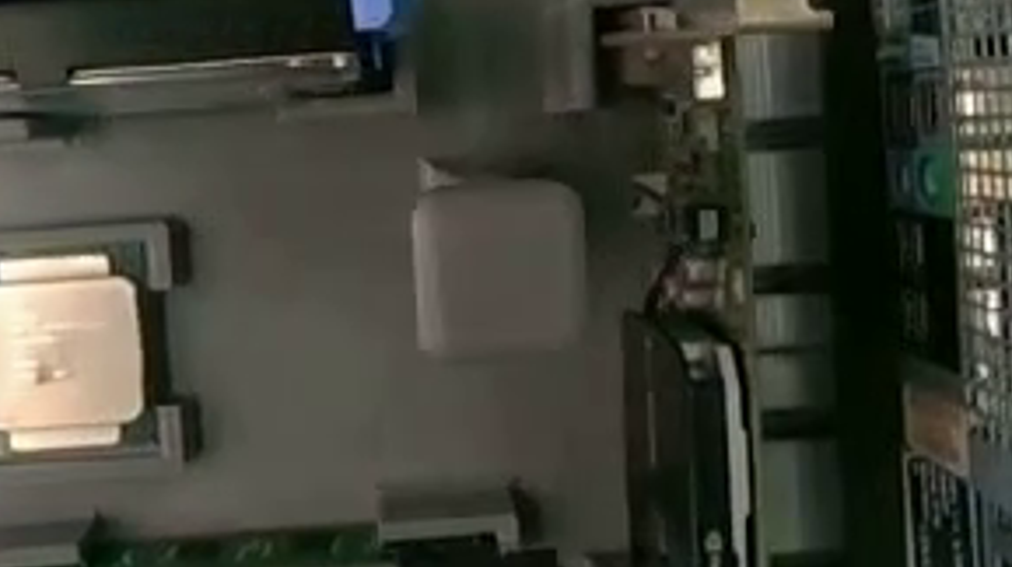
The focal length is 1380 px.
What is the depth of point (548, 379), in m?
0.369
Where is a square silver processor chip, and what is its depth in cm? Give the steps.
Pixel: (54, 341)
Edge pixels: (53, 280), (63, 445)
Span in the image = sqrt((63 - 53)^2 + (445 - 280)^2) = 165 px
Real span: about 4.3 cm
Distance = focal length * real span / span in the image = 1380 * 4.3 / 165 = 36.0 cm
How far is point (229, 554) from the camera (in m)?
0.355
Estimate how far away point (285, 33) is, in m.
0.221
